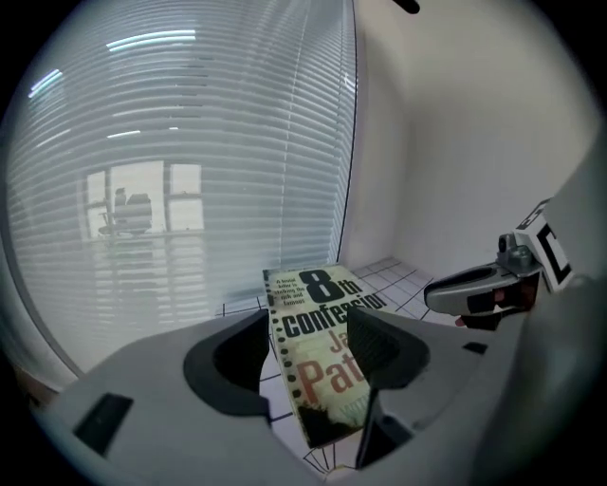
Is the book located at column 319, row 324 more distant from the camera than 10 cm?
yep
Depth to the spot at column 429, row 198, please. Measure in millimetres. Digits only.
383
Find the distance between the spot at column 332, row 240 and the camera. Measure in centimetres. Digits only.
37.4
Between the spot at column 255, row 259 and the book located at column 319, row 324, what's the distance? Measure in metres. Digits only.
0.194
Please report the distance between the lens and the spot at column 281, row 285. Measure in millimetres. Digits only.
221
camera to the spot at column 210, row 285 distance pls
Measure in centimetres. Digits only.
25.8
